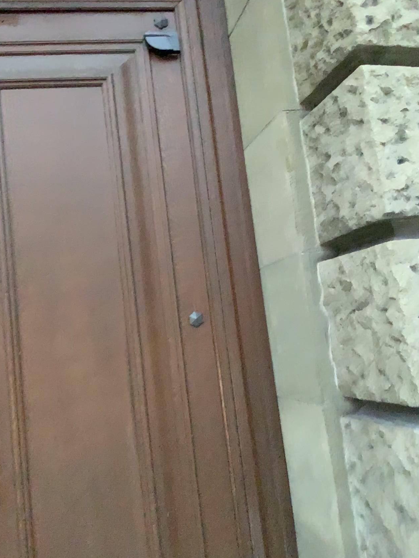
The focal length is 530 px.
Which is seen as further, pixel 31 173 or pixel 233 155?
pixel 233 155

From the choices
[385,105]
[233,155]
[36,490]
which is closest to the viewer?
[385,105]

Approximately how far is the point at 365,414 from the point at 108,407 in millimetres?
930

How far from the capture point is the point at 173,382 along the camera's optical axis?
6.81 feet

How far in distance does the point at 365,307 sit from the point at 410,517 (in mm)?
569

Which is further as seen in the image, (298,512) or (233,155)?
(233,155)

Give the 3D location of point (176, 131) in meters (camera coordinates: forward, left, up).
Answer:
(2.19, 0.14, 0.62)

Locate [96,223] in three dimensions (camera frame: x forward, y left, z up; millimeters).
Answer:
(2088, 449, 222)

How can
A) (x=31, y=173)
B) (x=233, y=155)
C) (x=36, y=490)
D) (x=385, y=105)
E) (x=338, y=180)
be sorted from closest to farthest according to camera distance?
(x=385, y=105) < (x=338, y=180) < (x=36, y=490) < (x=31, y=173) < (x=233, y=155)

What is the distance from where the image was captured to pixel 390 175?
148cm

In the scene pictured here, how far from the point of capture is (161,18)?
223 cm

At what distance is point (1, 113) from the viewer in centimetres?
206

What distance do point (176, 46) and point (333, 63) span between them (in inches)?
33.0

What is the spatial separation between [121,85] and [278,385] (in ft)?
4.51

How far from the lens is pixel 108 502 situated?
6.45 ft

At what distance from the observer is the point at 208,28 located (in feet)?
7.38

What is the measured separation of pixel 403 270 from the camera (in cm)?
140

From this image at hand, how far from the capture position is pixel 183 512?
201 cm

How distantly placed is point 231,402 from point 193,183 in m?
0.89

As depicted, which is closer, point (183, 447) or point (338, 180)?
point (338, 180)

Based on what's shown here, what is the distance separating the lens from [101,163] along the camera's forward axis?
2.12 m

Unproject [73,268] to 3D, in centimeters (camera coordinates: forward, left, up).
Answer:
(205, 53, 4)

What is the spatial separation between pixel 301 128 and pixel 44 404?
1360mm
